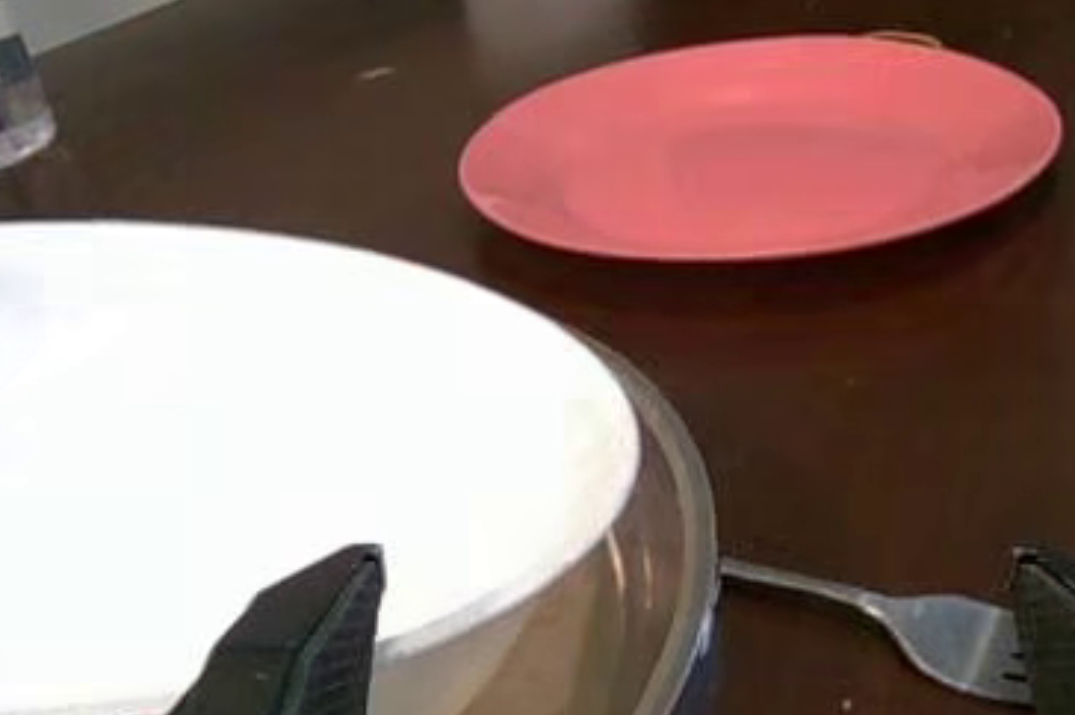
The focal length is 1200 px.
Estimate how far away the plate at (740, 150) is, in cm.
39.5
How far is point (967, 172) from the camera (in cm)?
38.3
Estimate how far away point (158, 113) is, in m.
0.576
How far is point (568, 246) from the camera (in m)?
0.356
